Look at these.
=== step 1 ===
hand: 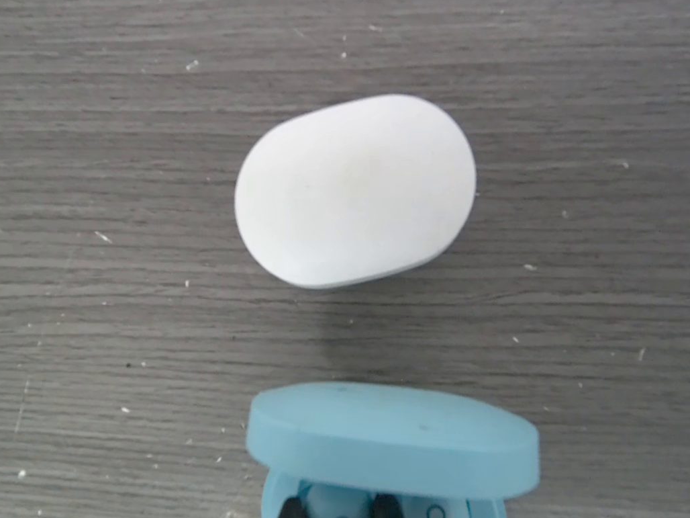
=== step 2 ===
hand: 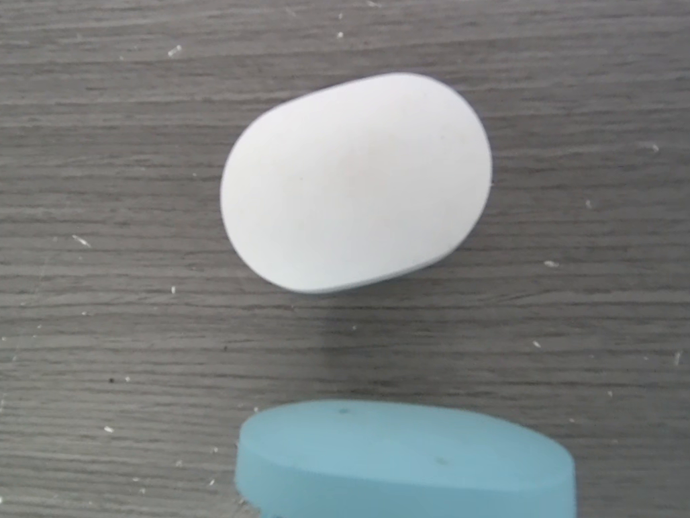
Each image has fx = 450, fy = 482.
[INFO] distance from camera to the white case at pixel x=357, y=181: 9.5 centimeters.
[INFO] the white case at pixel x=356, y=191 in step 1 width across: 4.1 centimeters.
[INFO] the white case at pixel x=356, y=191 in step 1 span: 5.9 centimeters.
